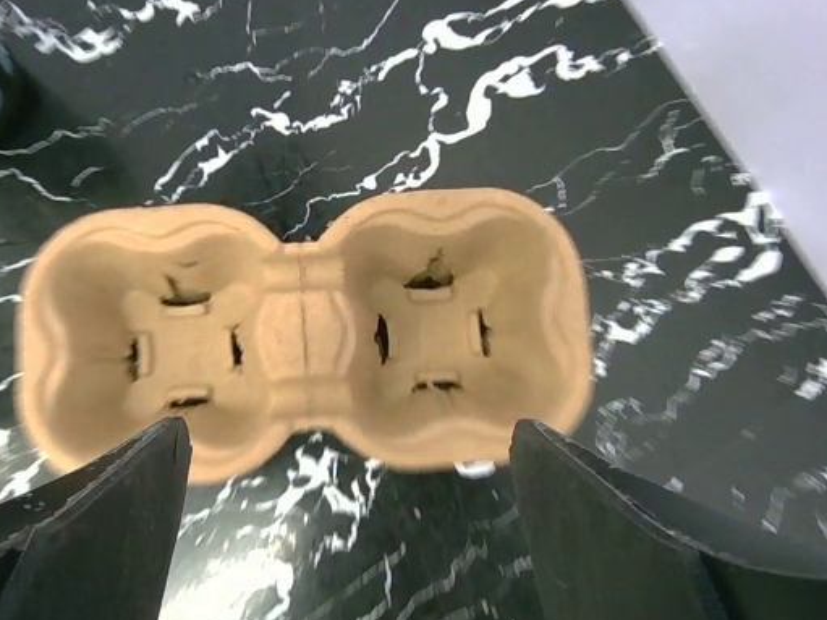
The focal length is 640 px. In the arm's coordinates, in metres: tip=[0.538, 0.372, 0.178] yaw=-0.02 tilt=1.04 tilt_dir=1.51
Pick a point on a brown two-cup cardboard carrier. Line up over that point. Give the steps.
Brown two-cup cardboard carrier: at (408, 332)
Spot straight below the gripper: (330, 448)
Gap right in the picture ≈ 0.033 m
Gap up in the picture ≈ 0.050 m
Picture right, in the arm's axes = (cos(yaw), sin(yaw)) = (cos(-0.02), sin(-0.02)) = (1.000, -0.020)
Picture up, in the arm's axes = (-sin(yaw), cos(yaw)) = (0.020, 1.000)
Move = gap right * picture right + gap up * picture up = 0.033 * (1.000, -0.020) + 0.050 * (0.020, 1.000) = (0.034, 0.049) m
Goal = tip + move = (0.538, 0.372) + (0.034, 0.049) = (0.572, 0.421) m
Length of the move = sqrt(0.034^2 + 0.049^2) = 0.060 m
Lined up before moving (within 0.02 m)? 0.060 >= 0.02, so no
